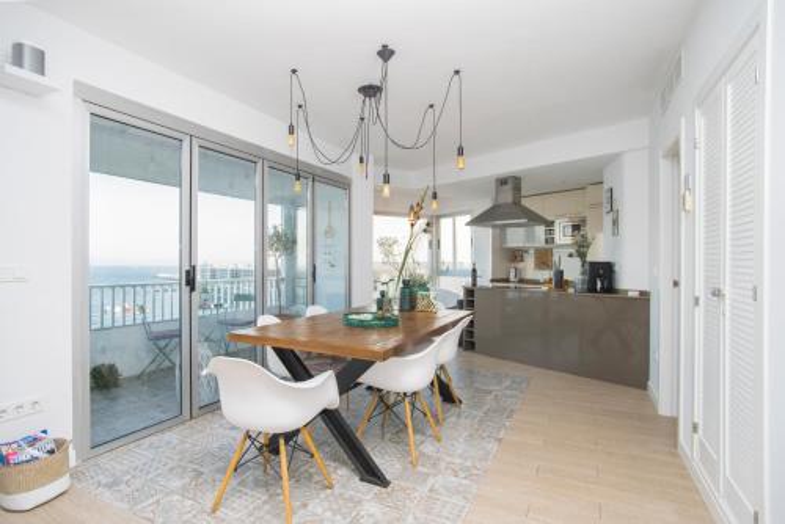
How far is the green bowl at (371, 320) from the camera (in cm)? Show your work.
Endpoints: (343, 320), (398, 320)
Real size ≈ 35.4 cm
Apparent size = 398 − 343 = 55 px
Focal length ≈ 380 px
Distance = focal length × real size / apparent size = 380 × 35.4 / 55 = 244.6 cm
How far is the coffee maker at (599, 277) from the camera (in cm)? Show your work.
Endpoints: (600, 261), (600, 293)
Real size ≈ 34.2 cm
Apparent size = 293 − 261 = 32 px
Distance = focal length × real size / apparent size = 380 × 34.2 / 32 = 406.1 cm
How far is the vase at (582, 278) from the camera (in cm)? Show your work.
Endpoints: (581, 265), (581, 293)
Real size ≈ 30.4 cm
Apparent size = 293 − 265 = 28 px
Distance = focal length × real size / apparent size = 380 × 30.4 / 28 = 412.6 cm
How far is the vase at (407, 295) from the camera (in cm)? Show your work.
Endpoints: (408, 278), (407, 312)
Real size ≈ 28.2 cm
Apparent size = √((408 − 407)² + (312 − 278)²) = 34 px
Distance = focal length × real size / apparent size = 380 × 28.2 / 34 = 315.2 cm
